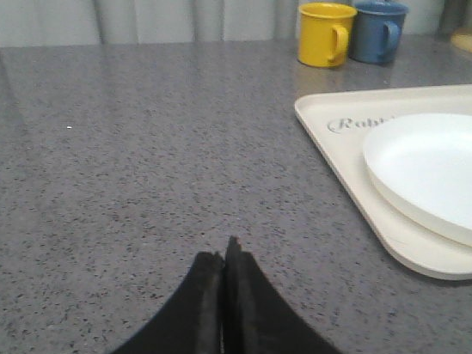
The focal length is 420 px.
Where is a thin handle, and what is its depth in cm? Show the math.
Pixel: (340, 32)
Opposite edges: (337, 58), (341, 26)
Span in pixels = √((341 − 337)² + (58 − 26)²) = 32 px
Physical span ≈ 4.1 cm
Distance from the camera = focal length × physical span ÷ span in pixels = 420 × 4.1 ÷ 32 = 53.8 cm
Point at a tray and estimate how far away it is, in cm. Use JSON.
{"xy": [337, 119], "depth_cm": 44.2}
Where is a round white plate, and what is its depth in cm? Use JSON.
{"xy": [434, 162], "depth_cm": 36.6}
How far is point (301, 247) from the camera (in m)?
0.28
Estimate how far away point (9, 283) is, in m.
0.26
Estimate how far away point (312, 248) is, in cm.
28.3
